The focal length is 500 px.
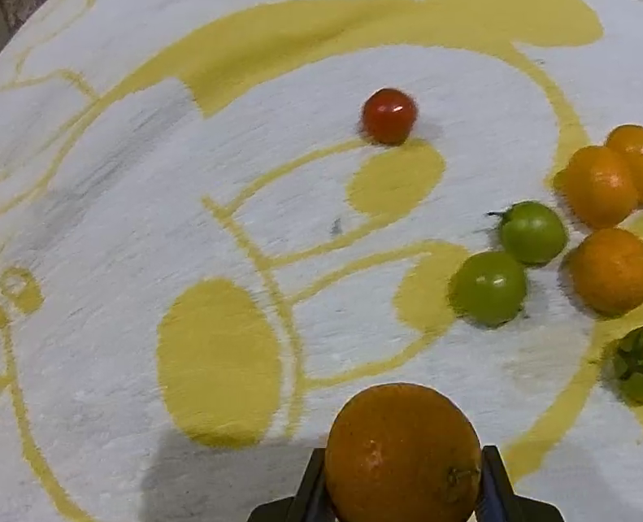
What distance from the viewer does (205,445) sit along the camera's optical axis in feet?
0.607

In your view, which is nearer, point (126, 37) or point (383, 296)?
point (383, 296)

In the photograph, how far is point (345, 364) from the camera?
198mm

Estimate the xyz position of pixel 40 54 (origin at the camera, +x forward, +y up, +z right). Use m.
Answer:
(0.328, 0.169, -0.227)

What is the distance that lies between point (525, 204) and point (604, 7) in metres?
0.261

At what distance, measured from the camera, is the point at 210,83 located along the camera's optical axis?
0.918 feet

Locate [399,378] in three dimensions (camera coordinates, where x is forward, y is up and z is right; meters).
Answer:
(0.194, -0.047, 0.031)

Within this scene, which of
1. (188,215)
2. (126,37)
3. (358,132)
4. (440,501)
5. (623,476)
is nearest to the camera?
(440,501)

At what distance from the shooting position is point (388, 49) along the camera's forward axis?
291 mm

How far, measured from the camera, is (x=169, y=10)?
32.7cm

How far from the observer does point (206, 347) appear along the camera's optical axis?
0.673 feet

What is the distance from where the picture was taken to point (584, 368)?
18.9cm

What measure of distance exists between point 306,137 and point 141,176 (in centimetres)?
9.0

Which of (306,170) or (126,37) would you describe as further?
(126,37)

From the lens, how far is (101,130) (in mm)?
270

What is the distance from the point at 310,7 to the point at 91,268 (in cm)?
21.9

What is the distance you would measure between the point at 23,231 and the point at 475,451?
0.831 ft

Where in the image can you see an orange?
(401, 463)
